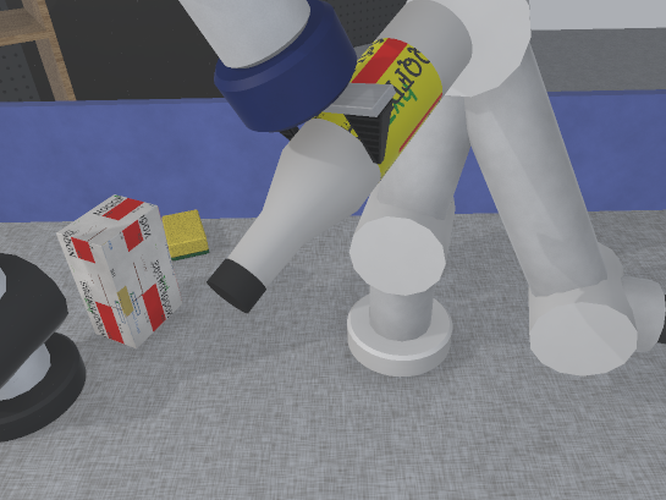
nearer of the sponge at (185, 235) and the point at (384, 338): point at (384, 338)
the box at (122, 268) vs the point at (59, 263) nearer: box at (122, 268)
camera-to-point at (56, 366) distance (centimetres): 63.6
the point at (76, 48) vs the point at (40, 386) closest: point at (40, 386)
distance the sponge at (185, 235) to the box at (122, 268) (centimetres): 20.7
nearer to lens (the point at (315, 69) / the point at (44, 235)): point at (315, 69)
